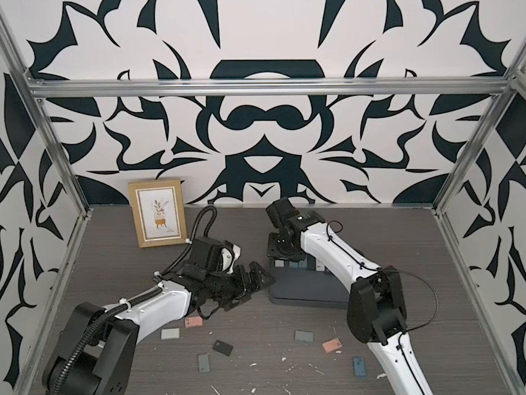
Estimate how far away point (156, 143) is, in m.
1.091
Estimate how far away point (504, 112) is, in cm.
97.7
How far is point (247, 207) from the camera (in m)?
1.243
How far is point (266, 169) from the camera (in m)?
1.165
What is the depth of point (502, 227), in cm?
98.0
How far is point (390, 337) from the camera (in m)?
0.679
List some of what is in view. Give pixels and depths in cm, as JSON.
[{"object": "black eraser", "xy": [222, 347], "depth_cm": 93.0}, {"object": "pink eraser", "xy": [334, 344], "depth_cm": 92.7}, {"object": "grey eraser", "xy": [203, 359], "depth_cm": 90.1}, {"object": "blue eraser", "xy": [358, 362], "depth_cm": 89.5}, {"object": "wooden picture frame", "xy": [160, 213], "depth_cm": 108.1}]
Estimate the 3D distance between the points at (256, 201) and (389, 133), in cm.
44.8
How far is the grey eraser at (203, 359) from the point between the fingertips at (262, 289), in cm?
22.0
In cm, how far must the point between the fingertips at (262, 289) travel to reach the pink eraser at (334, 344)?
22.7
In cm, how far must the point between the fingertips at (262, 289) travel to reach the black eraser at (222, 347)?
18.0
